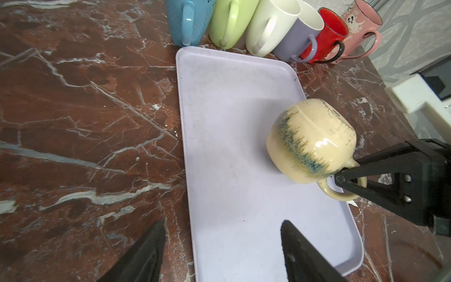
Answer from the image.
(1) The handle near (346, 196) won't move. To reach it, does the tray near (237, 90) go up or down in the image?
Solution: down
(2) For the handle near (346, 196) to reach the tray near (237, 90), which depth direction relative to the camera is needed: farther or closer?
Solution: farther
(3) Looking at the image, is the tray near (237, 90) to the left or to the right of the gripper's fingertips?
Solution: right
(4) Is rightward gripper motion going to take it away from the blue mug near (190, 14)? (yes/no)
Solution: Yes
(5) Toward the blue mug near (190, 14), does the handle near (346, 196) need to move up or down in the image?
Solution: up
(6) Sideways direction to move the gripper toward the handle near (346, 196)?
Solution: right
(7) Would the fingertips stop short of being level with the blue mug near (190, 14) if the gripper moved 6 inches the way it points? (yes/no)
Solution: Yes
